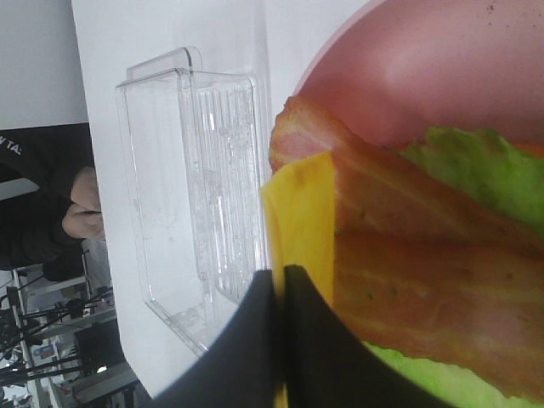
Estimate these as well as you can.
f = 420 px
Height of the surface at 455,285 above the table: 1.4 in
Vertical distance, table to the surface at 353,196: 1.4 in
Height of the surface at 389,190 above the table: 1.4 in
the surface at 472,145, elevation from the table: 1.2 in
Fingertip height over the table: 3.6 in
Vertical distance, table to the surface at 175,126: 0.0 in
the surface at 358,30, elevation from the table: 1.2 in
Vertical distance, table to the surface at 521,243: 1.4 in
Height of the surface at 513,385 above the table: 1.3 in
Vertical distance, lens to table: 6.1 in
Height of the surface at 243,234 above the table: 0.0 in
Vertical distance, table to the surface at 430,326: 1.4 in
